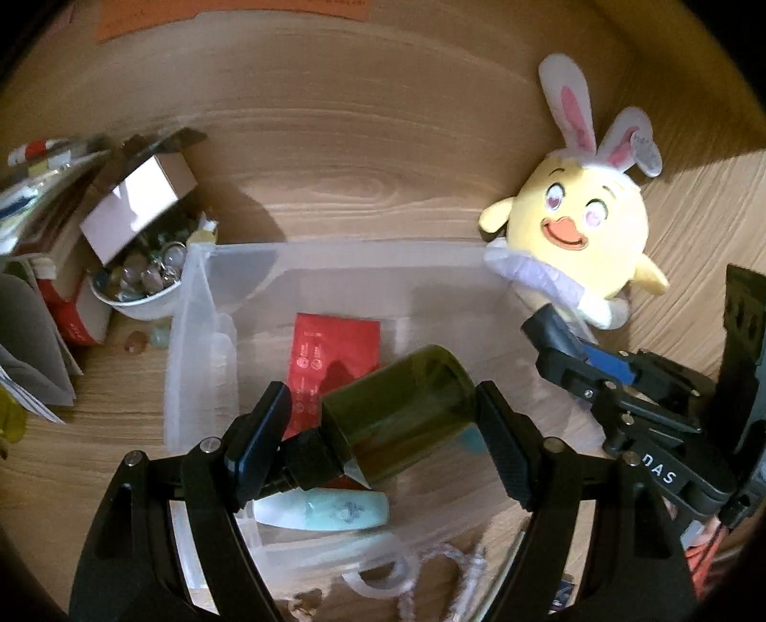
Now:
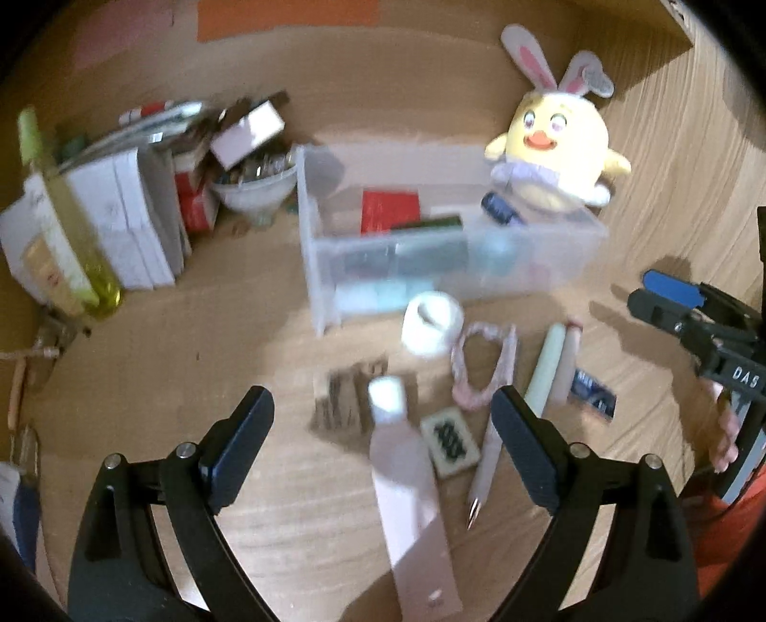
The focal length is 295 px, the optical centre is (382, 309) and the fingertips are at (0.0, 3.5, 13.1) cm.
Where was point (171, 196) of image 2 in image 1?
[33, 310]
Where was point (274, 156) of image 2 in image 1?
[173, 239]
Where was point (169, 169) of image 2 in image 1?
[28, 272]
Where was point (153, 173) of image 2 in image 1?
[2, 292]
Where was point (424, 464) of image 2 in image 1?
out of view
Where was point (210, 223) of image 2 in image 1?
[96, 336]
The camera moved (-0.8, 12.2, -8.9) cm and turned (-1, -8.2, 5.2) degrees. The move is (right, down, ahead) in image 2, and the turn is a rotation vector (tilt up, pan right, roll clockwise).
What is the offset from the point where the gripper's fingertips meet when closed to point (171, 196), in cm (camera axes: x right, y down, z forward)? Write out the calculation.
In image 1: (33, 310)
Lens distortion: too large to triangulate
Depth by eye ≈ 20.1 cm
Right of the camera ≈ -19.1 cm
Down from the camera ≈ -10.2 cm
From the fingertips = (right, down, depth) - fingertips = (-19.1, -10.2, 20.1) - (0.0, 3.5, 13.1) = (-19.1, -13.7, 7.0) cm
Between the fingers? no
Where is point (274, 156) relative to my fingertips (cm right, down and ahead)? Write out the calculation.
In image 1: (173, 239)
Lens distortion: too large to triangulate
Depth by eye ≈ 26.6 cm
Right of the camera ≈ -11.4 cm
Down from the camera ≈ -16.2 cm
From the fingertips = (right, down, depth) - fingertips = (-11.4, -16.2, 26.6) - (0.0, 3.5, 13.1) = (-11.4, -19.7, 13.5) cm
Between the fingers? no
